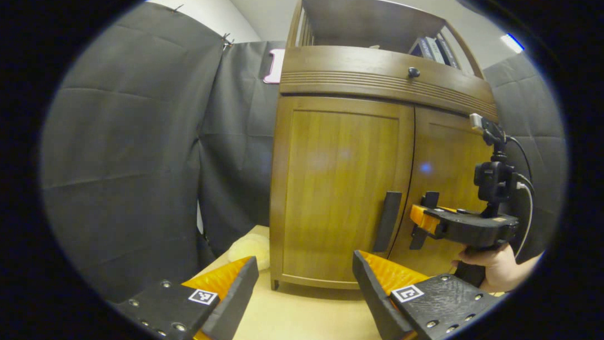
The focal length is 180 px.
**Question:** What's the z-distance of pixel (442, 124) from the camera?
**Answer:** approximately 27.7cm

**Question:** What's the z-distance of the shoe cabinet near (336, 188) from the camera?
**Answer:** approximately 33.2cm

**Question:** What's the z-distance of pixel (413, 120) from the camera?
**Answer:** approximately 29.0cm

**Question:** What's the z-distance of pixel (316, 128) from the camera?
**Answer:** approximately 32.7cm

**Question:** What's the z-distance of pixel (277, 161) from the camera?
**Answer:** approximately 34.6cm

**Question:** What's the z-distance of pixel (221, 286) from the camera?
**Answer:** approximately 8.2cm

